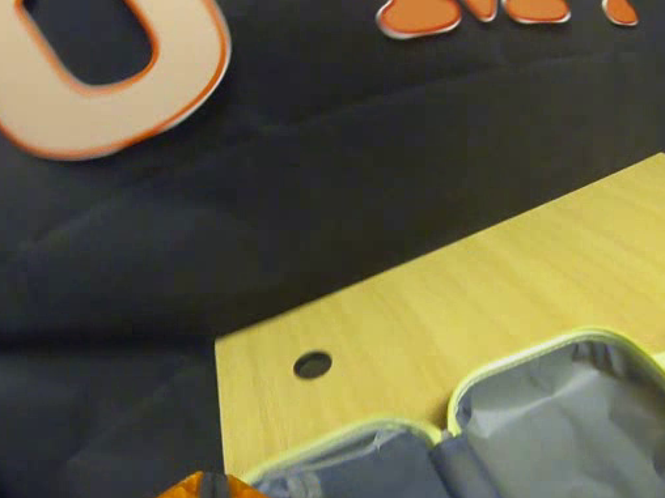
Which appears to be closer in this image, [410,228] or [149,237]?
[149,237]

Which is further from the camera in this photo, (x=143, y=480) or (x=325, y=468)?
(x=143, y=480)

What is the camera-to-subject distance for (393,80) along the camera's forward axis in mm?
492

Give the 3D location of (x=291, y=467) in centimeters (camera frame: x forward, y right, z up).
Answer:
(37.0, -3.0, -24.9)

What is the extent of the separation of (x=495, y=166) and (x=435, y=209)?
0.136 meters

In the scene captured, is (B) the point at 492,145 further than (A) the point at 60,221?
Yes

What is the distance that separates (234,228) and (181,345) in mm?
268

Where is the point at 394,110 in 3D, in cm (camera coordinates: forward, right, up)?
(51.9, 9.0, 20.4)

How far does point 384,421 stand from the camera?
394 mm

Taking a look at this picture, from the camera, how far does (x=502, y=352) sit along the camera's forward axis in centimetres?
52.2

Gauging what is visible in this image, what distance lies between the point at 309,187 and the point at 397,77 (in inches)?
8.12

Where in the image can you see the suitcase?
[557, 473]

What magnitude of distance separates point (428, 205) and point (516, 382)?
1.094ft

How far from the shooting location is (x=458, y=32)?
19.05 inches

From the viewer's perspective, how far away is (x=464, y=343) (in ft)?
1.830

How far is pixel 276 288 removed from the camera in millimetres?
654

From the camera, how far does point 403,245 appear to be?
69.4 cm

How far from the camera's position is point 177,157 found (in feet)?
1.563
